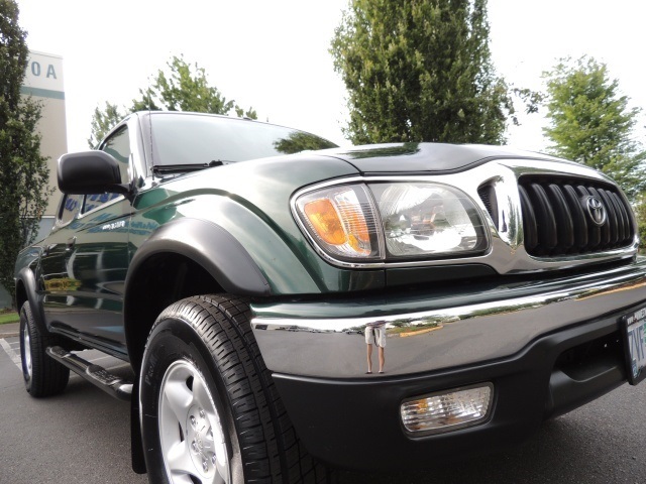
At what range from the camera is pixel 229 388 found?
122 centimetres

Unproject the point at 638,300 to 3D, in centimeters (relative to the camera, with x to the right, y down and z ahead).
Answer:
(100, 19, 149)

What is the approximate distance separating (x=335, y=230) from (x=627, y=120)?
26825 mm

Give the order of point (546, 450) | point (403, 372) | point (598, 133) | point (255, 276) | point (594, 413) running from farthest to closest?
1. point (598, 133)
2. point (594, 413)
3. point (546, 450)
4. point (255, 276)
5. point (403, 372)

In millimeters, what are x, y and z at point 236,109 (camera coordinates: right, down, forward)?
(-2635, -4053, 14430)

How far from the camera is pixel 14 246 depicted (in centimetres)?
1138

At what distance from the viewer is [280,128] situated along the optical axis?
2.98m

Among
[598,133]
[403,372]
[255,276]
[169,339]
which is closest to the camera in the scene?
[403,372]

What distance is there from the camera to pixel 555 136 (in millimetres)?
24172

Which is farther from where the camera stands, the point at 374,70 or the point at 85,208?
the point at 374,70

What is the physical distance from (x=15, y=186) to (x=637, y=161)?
25257mm

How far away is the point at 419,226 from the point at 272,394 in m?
0.57

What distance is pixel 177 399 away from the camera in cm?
155

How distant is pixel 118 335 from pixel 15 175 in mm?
11133

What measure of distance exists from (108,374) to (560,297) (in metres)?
2.03

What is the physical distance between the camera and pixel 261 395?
3.94 ft

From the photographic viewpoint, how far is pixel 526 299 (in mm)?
1146

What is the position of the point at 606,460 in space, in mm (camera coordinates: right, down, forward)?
(1177, 909, 1965)

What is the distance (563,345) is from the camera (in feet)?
3.87

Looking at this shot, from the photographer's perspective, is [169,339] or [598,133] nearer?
[169,339]

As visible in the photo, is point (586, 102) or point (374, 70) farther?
point (586, 102)

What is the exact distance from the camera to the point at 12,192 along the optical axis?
36.9 feet

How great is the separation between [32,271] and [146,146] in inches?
82.2
